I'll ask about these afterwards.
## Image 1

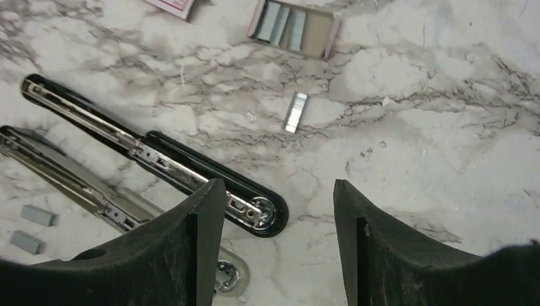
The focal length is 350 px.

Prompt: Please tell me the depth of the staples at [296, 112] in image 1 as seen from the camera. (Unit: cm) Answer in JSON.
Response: {"estimate_cm": 31.5}

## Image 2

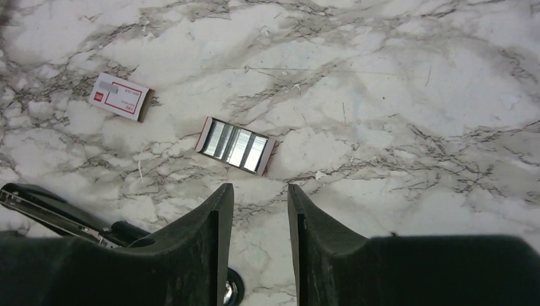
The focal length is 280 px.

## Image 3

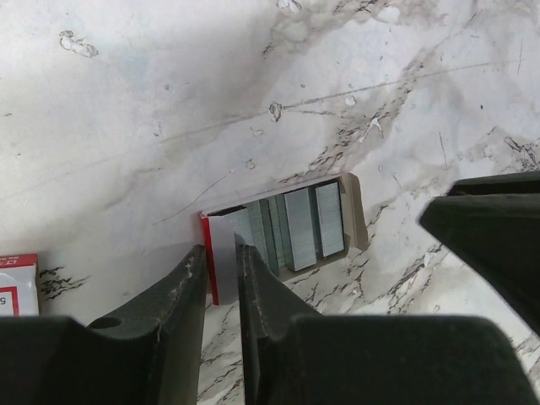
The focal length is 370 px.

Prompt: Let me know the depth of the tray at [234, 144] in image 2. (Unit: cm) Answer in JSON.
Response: {"estimate_cm": 27.7}

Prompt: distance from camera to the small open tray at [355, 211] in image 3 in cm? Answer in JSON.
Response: {"estimate_cm": 17.8}

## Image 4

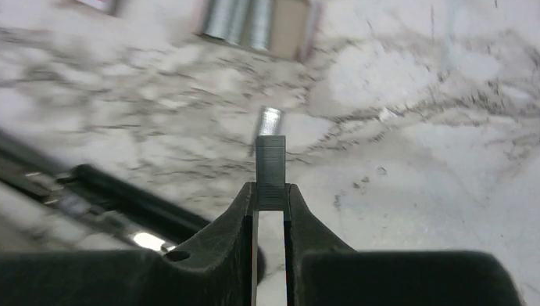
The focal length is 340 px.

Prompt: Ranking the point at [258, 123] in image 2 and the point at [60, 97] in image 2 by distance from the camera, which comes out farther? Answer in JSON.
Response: {"estimate": "point at [60, 97] in image 2"}

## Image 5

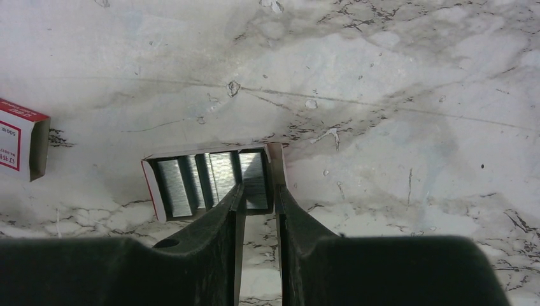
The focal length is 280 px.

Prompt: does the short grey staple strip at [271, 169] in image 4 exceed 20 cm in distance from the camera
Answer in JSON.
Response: {"estimate": false}

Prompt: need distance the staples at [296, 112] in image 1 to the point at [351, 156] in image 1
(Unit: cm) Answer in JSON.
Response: {"estimate_cm": 6.3}

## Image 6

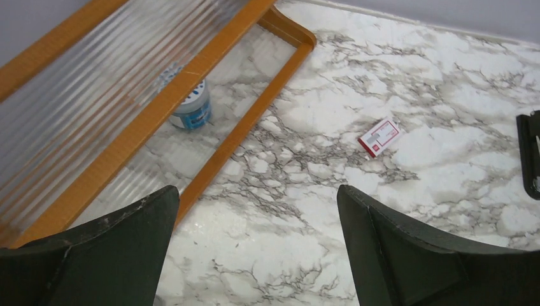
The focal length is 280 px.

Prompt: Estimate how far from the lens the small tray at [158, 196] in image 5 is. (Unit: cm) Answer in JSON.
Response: {"estimate_cm": 15.7}

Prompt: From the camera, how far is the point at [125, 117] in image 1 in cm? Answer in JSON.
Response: {"estimate_cm": 35.8}

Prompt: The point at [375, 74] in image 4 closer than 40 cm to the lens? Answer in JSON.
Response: {"estimate": true}

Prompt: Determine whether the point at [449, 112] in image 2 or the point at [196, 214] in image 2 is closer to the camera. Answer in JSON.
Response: {"estimate": "point at [196, 214] in image 2"}

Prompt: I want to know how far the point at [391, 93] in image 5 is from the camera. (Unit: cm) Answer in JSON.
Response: {"estimate_cm": 14.0}

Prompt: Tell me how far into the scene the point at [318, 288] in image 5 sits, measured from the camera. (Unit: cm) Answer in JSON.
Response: {"estimate_cm": 3.9}

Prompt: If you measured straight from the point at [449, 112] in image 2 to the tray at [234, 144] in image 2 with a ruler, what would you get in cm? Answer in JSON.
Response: {"estimate_cm": 20.3}

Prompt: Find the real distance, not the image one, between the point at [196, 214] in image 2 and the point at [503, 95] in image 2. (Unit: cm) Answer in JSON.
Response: {"estimate_cm": 28.1}

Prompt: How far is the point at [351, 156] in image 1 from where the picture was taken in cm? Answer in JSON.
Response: {"estimate_cm": 30.3}

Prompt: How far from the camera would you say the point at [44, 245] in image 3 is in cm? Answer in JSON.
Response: {"estimate_cm": 12.2}

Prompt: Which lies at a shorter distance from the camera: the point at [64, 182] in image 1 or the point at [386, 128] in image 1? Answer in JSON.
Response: {"estimate": "point at [386, 128] in image 1"}

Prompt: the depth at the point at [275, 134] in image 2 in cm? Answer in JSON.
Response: {"estimate_cm": 27.8}

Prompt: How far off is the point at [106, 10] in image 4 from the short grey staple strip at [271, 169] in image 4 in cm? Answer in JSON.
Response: {"estimate_cm": 18.1}

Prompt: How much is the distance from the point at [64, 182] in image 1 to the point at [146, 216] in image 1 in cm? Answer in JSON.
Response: {"estimate_cm": 8.6}

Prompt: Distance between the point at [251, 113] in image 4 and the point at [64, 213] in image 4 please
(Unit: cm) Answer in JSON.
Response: {"estimate_cm": 14.2}

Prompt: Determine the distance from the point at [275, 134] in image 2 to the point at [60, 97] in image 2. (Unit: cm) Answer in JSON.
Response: {"estimate_cm": 27.3}

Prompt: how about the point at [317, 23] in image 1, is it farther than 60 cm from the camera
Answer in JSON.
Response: {"estimate": false}

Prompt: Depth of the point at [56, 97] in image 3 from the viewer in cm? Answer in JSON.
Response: {"estimate_cm": 11.7}

